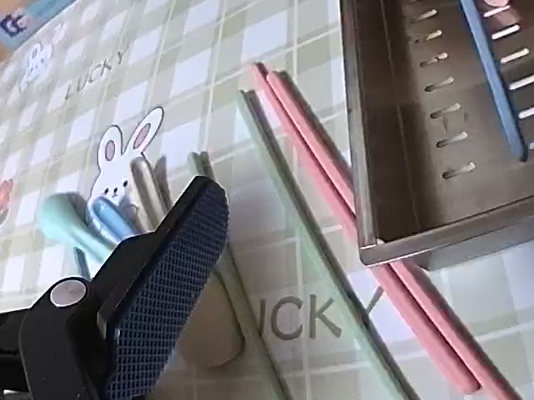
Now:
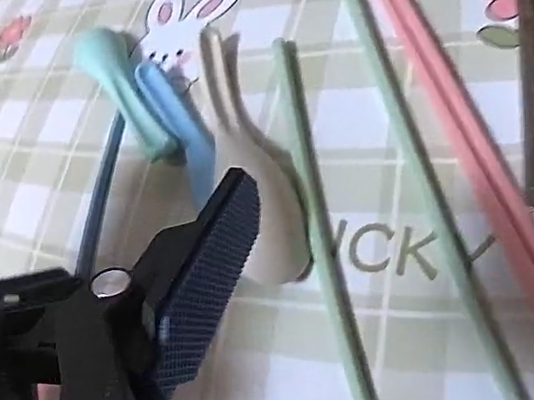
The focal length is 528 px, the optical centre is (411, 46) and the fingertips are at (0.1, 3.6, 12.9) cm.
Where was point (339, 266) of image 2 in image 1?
[265, 340]
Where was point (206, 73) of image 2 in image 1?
[142, 199]
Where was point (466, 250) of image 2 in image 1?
[361, 305]
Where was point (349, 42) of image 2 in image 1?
[245, 140]
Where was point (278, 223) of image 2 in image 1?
[213, 309]
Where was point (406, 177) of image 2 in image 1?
[304, 250]
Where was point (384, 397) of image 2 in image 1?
out of view
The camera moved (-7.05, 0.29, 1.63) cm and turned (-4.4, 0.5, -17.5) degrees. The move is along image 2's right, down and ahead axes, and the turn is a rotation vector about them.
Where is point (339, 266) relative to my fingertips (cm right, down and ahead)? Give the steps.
Match in image 1: (265, 340)
Lens distortion: too large to triangulate
Estimated depth ≈ 19.0 cm
Right of the camera ≈ -2.8 cm
Down from the camera ≈ 8.5 cm
Offset = (right, down, depth) - fingertips = (-2.8, 8.5, 19.0) - (0.1, 3.6, 12.9) = (-2.9, 4.9, 6.1) cm
Between the fingers? no
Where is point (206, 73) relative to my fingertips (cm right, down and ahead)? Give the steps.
Match in image 1: (142, 199)
Lens distortion: too large to triangulate
Estimated depth ≈ 26.4 cm
Right of the camera ≈ -10.9 cm
Down from the camera ≈ 1.4 cm
Offset = (right, down, depth) - fingertips = (-10.9, 1.4, 26.4) - (0.1, 3.6, 12.9) = (-11.0, -2.2, 13.5) cm
Between the fingers? no
